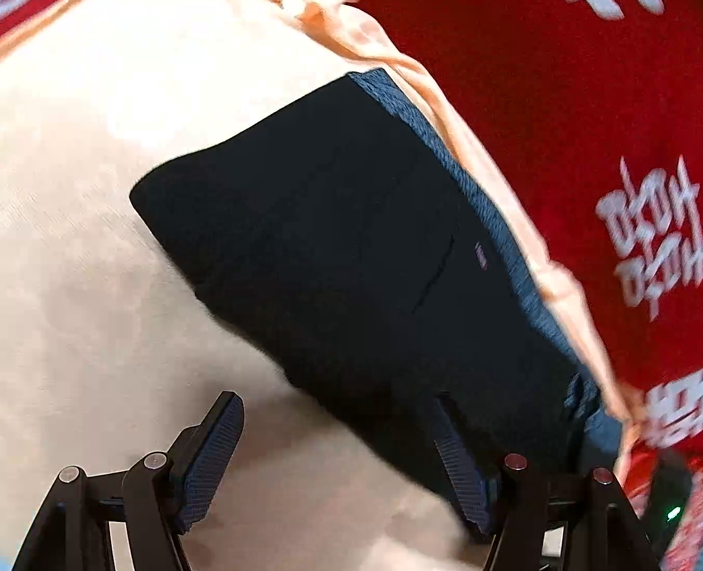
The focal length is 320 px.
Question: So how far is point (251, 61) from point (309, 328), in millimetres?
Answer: 201

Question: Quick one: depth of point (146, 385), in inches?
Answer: 5.2

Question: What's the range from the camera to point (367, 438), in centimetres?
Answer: 19.3

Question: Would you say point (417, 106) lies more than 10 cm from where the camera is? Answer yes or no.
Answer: yes

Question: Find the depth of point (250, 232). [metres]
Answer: 0.160

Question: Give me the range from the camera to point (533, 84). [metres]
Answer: 0.215

